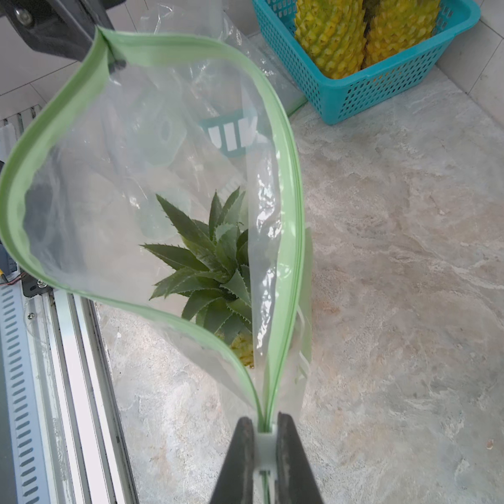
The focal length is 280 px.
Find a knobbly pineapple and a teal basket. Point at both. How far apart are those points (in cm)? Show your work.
Knobbly pineapple: at (329, 22), depth ≈ 40.8 cm
Teal basket: at (340, 98), depth ≈ 44.0 cm
Difference across the image ≈ 8.9 cm
Depth difference = 44.0 - 40.8 = 3.2 cm
Distance = sqrt(difference across the image^2 + depth difference^2) = sqrt(8.9^2 + 3.2^2) = 9.5 cm
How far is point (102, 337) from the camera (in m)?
0.425
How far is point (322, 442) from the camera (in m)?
0.347
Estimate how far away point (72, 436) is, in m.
0.381
